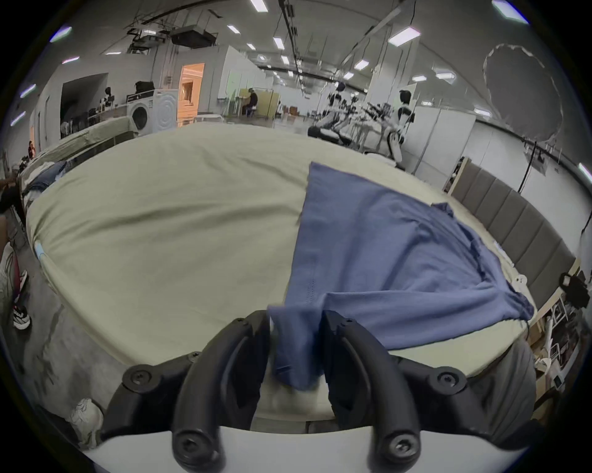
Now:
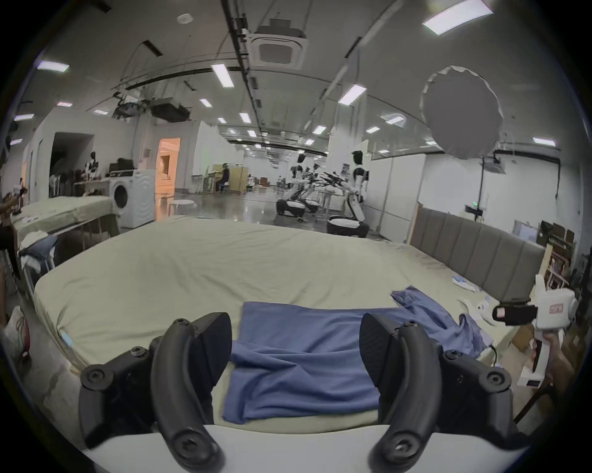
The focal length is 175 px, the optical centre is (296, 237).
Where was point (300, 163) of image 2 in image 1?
[339, 91]
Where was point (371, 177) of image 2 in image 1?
[415, 121]
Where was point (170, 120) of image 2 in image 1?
[193, 47]
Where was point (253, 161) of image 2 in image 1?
[283, 89]
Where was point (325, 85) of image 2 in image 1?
[373, 23]
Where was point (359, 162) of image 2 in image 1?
[406, 101]
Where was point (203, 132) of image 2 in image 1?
[231, 56]
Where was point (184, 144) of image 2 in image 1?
[209, 69]
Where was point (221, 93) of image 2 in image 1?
[253, 19]
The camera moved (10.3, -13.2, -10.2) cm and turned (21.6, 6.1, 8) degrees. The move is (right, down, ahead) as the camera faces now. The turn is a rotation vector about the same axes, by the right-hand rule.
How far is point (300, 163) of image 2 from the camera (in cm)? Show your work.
In image 1: (339, 91)
Lens distortion: too large to triangulate
Depth ≈ 400.5 cm
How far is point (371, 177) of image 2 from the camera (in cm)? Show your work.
In image 1: (415, 121)
Lens distortion: too large to triangulate
Depth ≈ 413.1 cm
